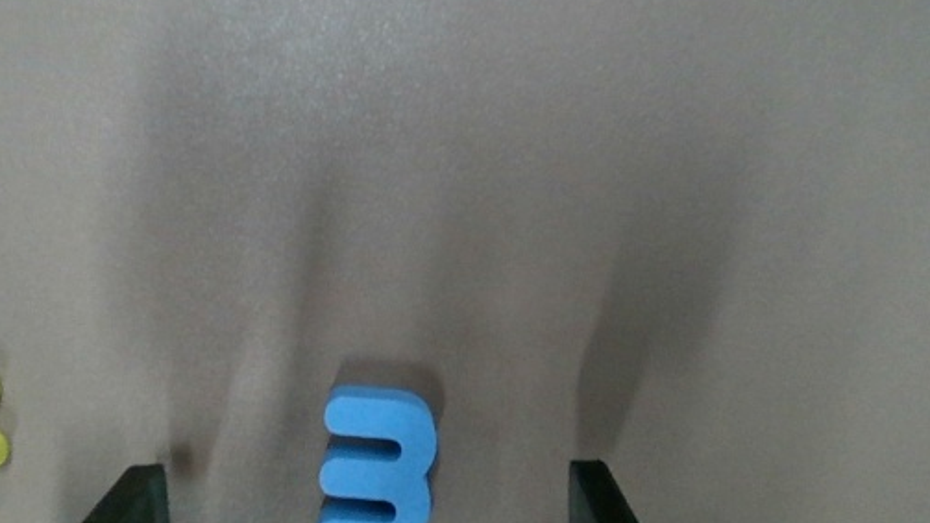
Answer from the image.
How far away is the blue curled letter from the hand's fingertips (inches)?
Approx. 0.5 inches

